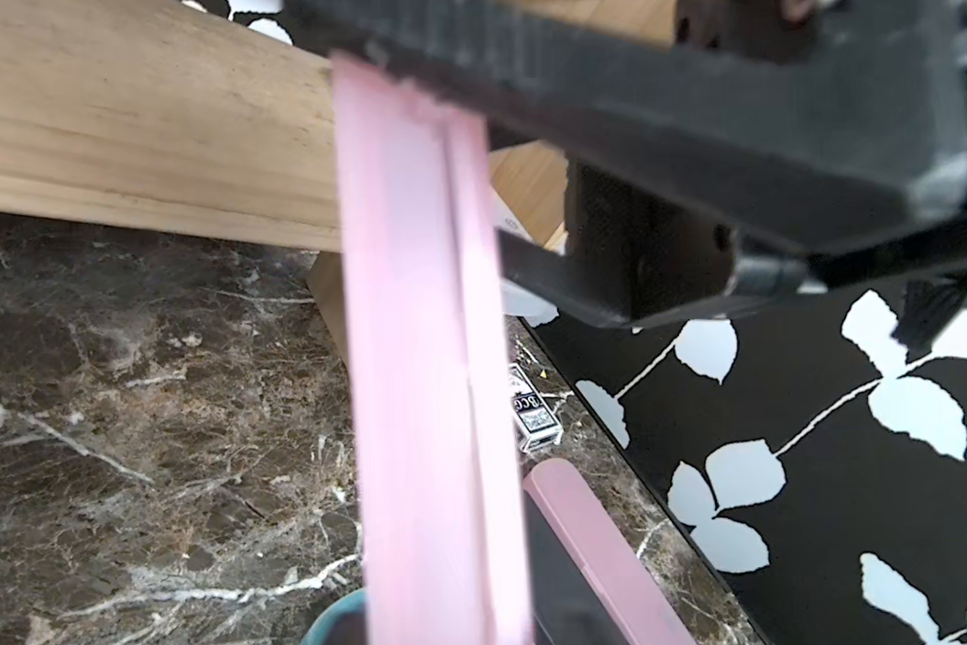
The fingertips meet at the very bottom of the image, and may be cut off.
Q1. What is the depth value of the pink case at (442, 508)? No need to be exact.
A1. 8 cm

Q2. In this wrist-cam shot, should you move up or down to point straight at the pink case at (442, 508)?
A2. up

